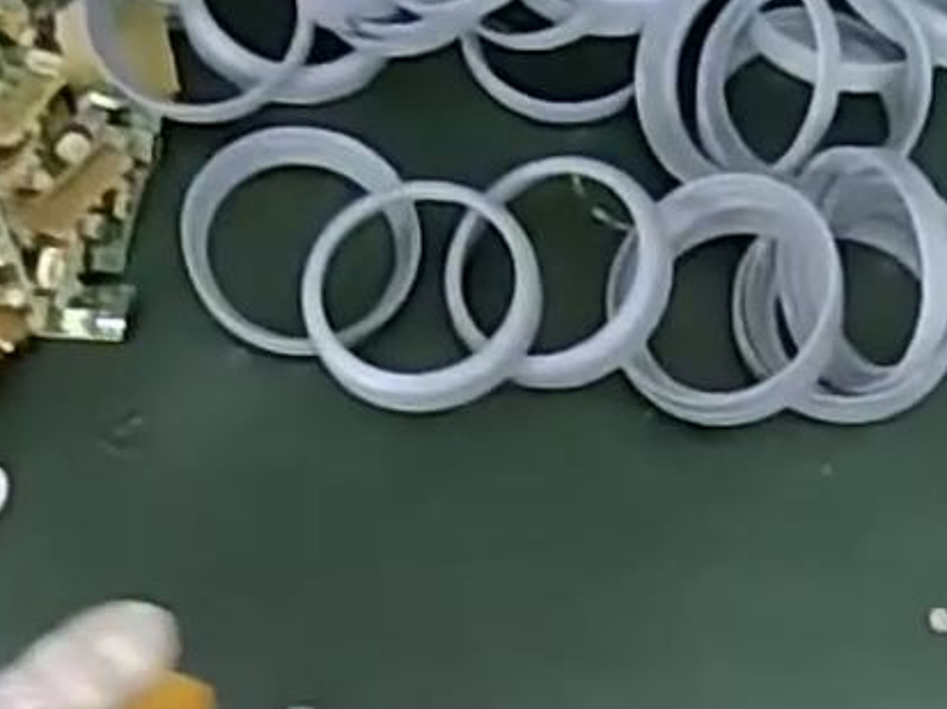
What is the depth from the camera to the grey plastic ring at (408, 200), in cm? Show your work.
Edges: (299, 297), (542, 297)
True span across the line of sight ≈ 6.1 cm
Span in pixels = 542 - 299 = 243 px
Focal length ≈ 1540 px
Distance from the camera = focal length · true span / span in pixels = 1540 · 6.1 / 243 = 38.7 cm
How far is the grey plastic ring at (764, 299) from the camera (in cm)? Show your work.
Edges: (732, 173), (732, 427)
True span across the line of sight ≈ 6.3 cm
Span in pixels = 427 - 173 = 254 px
Distance from the camera = focal length · true span / span in pixels = 1540 · 6.3 / 254 = 38.2 cm
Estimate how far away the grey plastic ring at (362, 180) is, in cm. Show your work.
Edges: (180, 242), (422, 242)
True span across the line of sight ≈ 6.3 cm
Span in pixels = 422 - 180 = 242 px
Distance from the camera = focal length · true span / span in pixels = 1540 · 6.3 / 242 = 40.1 cm
